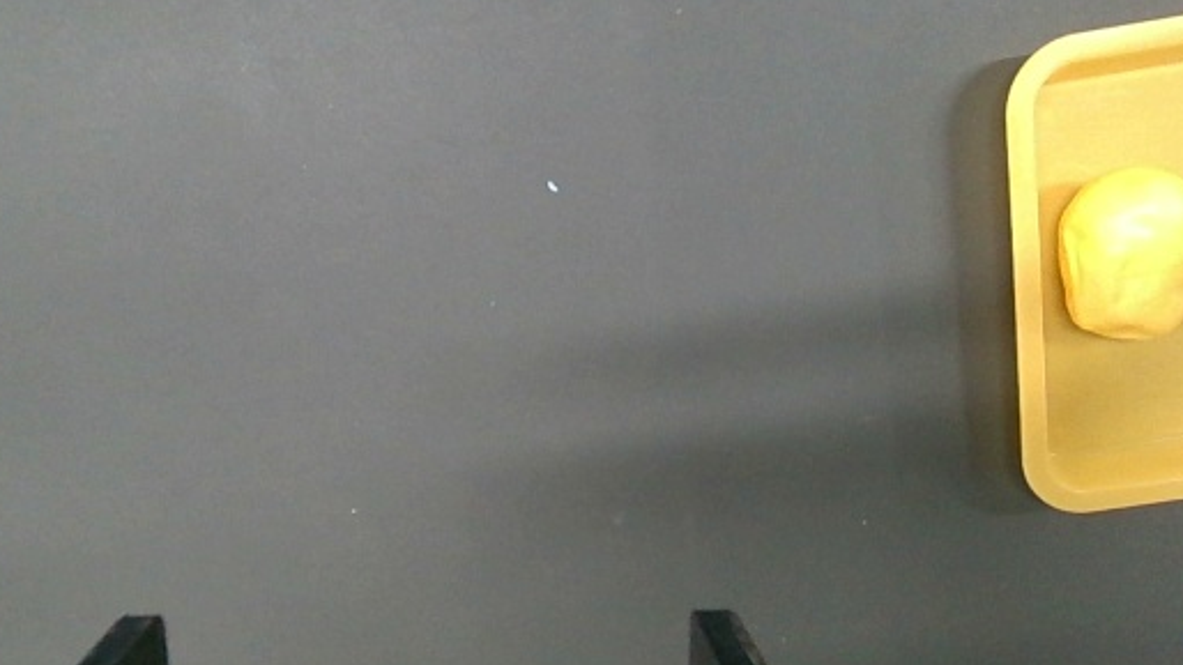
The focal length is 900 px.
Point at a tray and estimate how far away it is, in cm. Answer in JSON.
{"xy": [1034, 440], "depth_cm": 49.9}
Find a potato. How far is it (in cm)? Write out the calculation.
Pixel: (1131, 249)
Opposite edges: (1120, 170), (1138, 340)
Size in pixels = √((1138 − 1120)² + (340 − 170)²) = 171 px
Actual size ≈ 9.0 cm
Distance = focal length × actual size ÷ size in pixels = 900 × 9.0 ÷ 171 = 47.4 cm
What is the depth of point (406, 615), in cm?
54.7
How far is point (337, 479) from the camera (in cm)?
53.2
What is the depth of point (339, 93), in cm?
49.0
